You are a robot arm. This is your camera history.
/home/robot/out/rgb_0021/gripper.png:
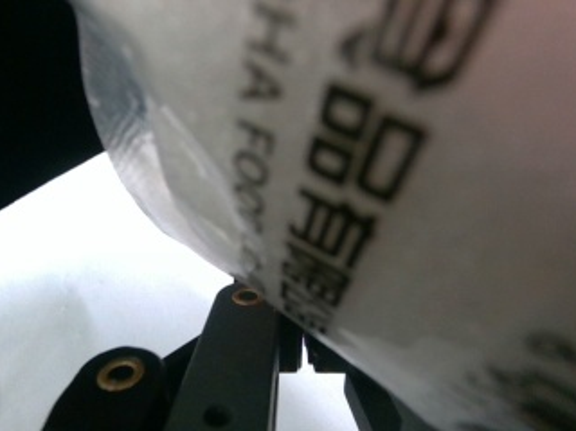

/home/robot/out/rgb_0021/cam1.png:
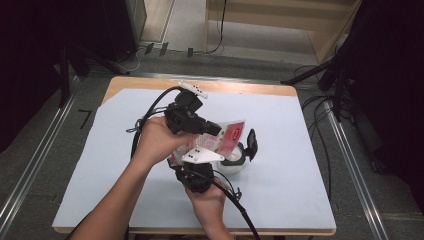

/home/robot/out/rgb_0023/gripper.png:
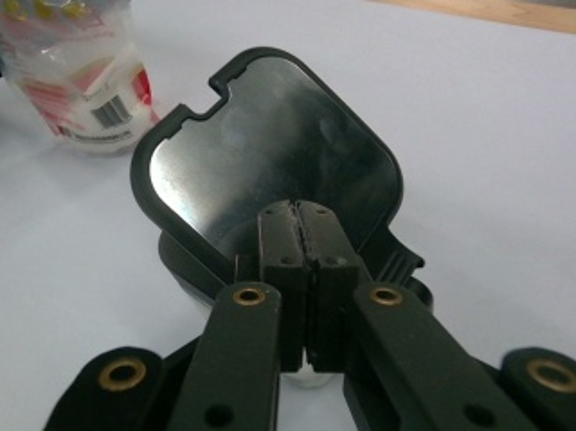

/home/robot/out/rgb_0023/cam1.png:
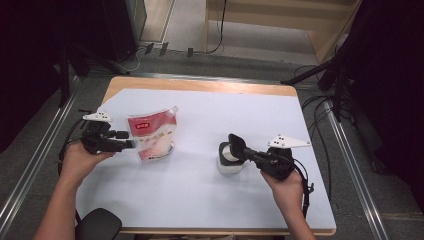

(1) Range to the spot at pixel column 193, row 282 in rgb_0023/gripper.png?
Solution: 126 millimetres from the camera.
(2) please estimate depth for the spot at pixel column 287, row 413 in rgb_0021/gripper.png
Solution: Its depth is about 183 millimetres.
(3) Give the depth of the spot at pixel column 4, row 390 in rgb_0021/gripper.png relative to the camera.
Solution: Roughly 209 millimetres from the viewpoint.
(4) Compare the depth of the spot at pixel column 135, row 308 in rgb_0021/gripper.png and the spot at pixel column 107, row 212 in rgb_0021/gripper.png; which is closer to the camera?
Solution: The spot at pixel column 135, row 308 in rgb_0021/gripper.png is closer.
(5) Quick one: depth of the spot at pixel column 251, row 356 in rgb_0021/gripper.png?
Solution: Depth: 66 millimetres.
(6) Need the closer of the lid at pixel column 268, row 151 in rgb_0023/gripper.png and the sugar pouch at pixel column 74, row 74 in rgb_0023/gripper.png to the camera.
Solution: The lid, by the look of it.
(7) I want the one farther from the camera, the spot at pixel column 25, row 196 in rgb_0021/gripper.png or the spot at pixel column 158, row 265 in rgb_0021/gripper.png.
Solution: The spot at pixel column 25, row 196 in rgb_0021/gripper.png is farther.
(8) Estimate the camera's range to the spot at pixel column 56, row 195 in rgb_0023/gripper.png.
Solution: The depth is 303 millimetres.
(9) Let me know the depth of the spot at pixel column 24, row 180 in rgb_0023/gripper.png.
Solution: Looks like 320 millimetres.
